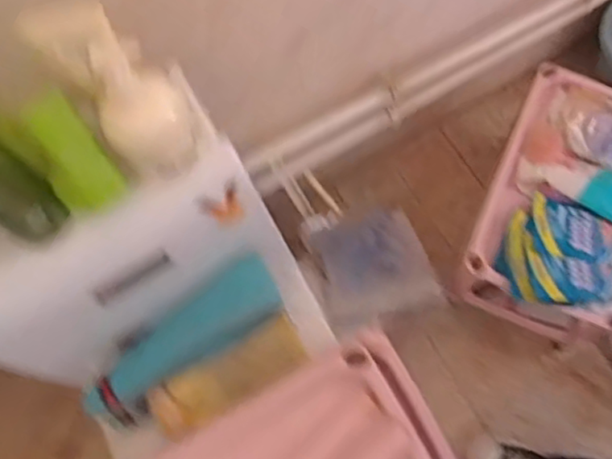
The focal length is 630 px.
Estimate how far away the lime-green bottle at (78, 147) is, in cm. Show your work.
Edge pixels: (29, 103), (107, 207)
True span ≈ 12.5 cm
Span in pixels = √((107 - 29)² + (207 - 103)²) = 130 px
Distance = focal length · true span / span in pixels = 630 · 12.5 / 130 = 60.6 cm
